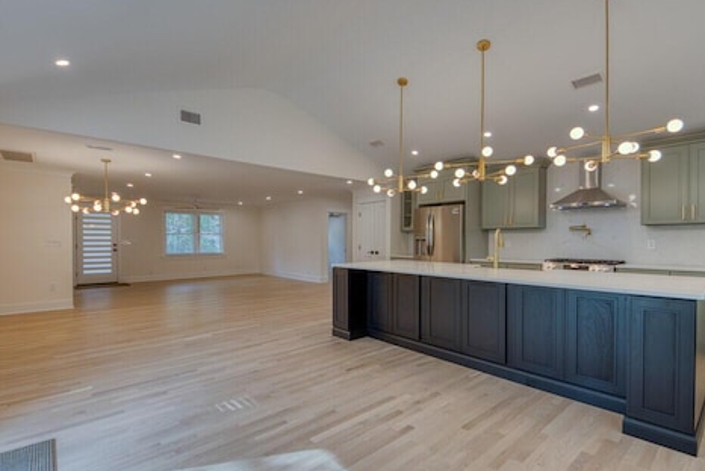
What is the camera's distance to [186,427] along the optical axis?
237 cm

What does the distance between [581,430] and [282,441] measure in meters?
1.94

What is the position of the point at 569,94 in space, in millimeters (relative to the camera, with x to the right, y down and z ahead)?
(2442, -1592, 4485)

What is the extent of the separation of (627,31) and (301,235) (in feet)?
27.4

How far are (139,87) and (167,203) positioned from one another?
706cm

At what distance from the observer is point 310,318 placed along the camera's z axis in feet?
18.4

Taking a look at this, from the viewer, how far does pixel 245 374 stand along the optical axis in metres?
3.31

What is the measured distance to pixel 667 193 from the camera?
482 cm

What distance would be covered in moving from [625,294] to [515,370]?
44.4 inches

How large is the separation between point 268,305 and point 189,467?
4793 millimetres

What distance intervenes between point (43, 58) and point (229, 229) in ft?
29.6

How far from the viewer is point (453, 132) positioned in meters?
5.88

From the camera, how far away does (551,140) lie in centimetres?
555

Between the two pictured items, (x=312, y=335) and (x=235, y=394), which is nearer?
(x=235, y=394)

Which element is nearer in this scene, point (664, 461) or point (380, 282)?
point (664, 461)

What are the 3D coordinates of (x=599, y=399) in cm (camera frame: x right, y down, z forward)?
(180, 121, 286)

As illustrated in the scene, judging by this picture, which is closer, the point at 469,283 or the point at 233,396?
the point at 233,396

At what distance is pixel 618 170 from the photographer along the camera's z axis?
548 centimetres

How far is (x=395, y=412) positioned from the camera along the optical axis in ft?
8.76

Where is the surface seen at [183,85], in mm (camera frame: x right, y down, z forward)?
(-2015, -1761, 4313)

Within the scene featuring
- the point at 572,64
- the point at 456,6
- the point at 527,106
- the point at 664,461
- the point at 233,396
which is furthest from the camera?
the point at 527,106

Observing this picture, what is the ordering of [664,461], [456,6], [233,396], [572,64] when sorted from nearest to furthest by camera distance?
[664,461] < [233,396] < [456,6] < [572,64]

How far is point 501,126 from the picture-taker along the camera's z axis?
5.40 metres
